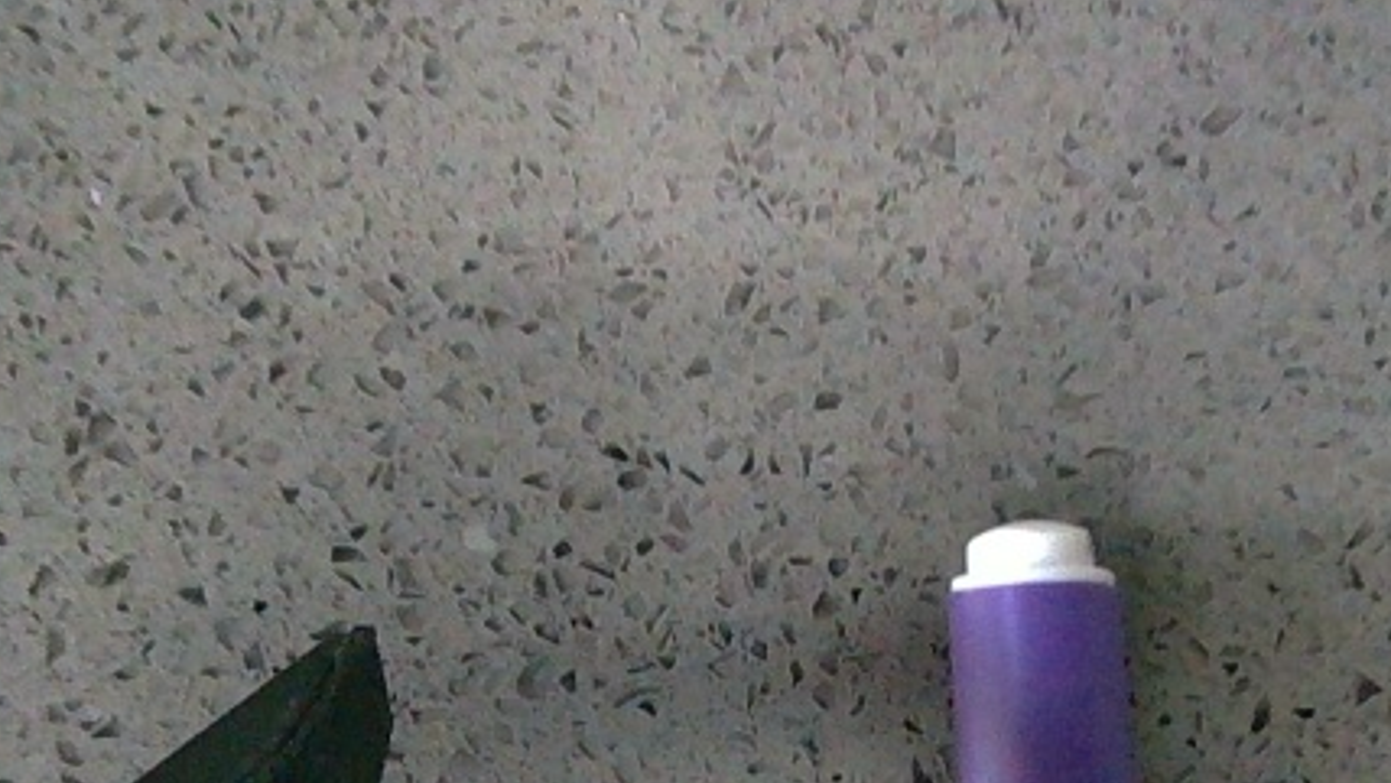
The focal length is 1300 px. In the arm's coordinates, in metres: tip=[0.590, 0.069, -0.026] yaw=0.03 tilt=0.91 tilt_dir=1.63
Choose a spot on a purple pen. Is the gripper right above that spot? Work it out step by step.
Purple pen: at (1044, 729)
Going straight down, the gripper lands at: (876, 739)
Offset right in the picture ~ 0.015 m
Offset up in the picture ~ 0.000 m
Picture right, in the arm's axes = (cos(yaw), sin(yaw)) = (cos(0.03), sin(0.03)) = (1.000, 0.030)
Picture up, in the arm's axes = (-sin(yaw), cos(yaw)) = (-0.030, 1.000)
Move = offset right * picture right + offset up * picture up = 0.015 * (1.000, 0.030) + 0.000 * (-0.030, 1.000) = (0.015, 0.000) m
New position = tip + move = (0.590, 0.069) + (0.015, 0.000) = (0.605, 0.069) m
Distance to move = sqrt(0.015**2 + 0.000**2) = 0.015 m
Lined up (within 0.02 m)? 0.015 < 0.02, so yes
